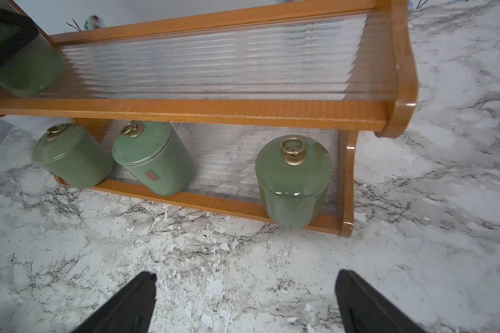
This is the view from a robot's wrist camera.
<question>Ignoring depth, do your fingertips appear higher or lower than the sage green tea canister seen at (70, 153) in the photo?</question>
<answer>Lower.</answer>
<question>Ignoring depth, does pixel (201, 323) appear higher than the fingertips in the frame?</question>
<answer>No.</answer>
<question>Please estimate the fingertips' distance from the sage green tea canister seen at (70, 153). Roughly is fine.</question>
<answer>317mm.</answer>
